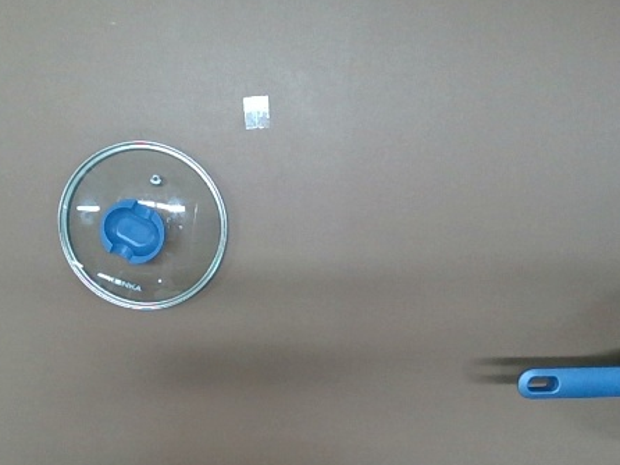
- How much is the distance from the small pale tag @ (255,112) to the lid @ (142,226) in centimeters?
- 15.8 cm
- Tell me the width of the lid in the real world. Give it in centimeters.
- 17.1 cm
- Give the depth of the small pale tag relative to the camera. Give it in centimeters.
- 52.7 cm
